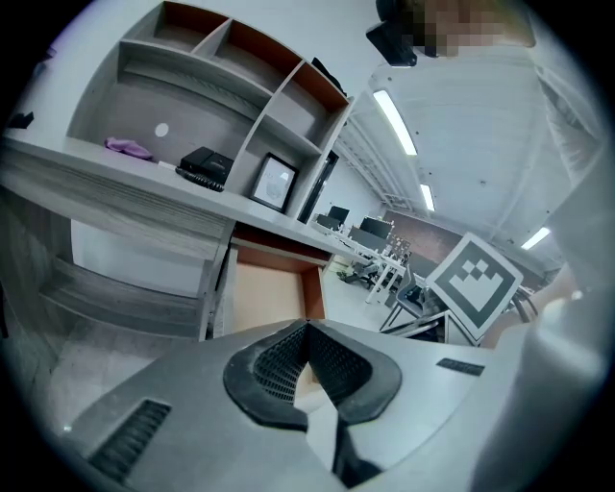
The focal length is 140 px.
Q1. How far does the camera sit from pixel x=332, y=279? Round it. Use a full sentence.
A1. Pixel x=332, y=279 appears at a camera distance of 9 ft.

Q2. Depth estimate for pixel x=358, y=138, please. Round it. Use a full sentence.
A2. Along the camera's viewing axis, pixel x=358, y=138 is 8 ft out.

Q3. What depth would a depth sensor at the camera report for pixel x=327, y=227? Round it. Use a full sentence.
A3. Looking through the camera, pixel x=327, y=227 is about 11 ft away.

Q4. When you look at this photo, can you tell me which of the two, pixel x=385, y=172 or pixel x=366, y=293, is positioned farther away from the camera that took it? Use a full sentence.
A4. Of pixel x=385, y=172 and pixel x=366, y=293, the one farther from the camera is pixel x=385, y=172.

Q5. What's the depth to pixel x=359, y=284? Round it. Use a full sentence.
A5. From the lens, pixel x=359, y=284 is about 10 ft away.

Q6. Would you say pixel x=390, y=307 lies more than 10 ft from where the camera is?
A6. Nope

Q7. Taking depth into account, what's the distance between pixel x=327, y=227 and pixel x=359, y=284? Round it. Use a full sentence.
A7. The direct distance between pixel x=327, y=227 and pixel x=359, y=284 works out to 5 ft.

